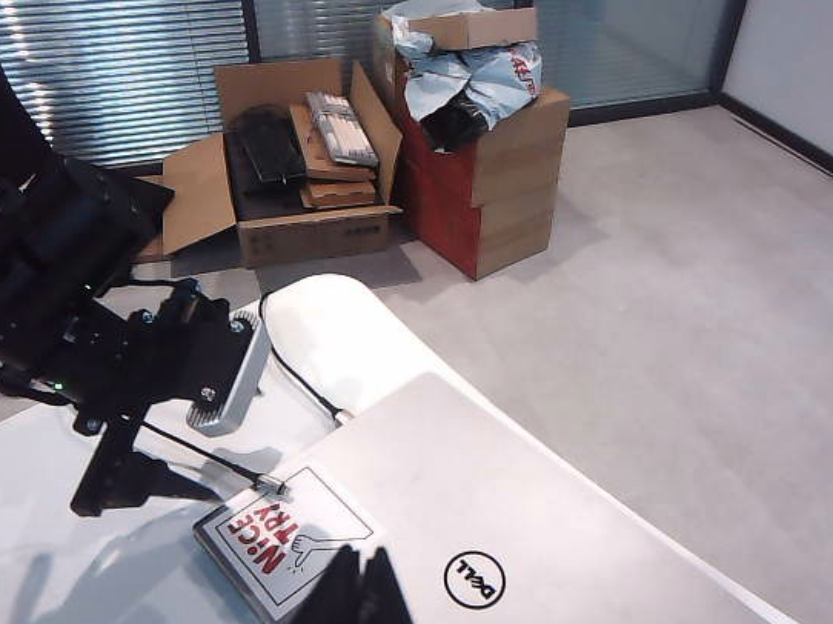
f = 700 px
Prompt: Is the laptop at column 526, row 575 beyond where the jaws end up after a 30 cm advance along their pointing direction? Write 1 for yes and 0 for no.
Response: 0

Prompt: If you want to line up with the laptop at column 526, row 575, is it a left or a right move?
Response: right

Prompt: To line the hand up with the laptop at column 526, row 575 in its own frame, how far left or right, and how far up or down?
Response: 6.6 cm to the right and 30.7 cm down

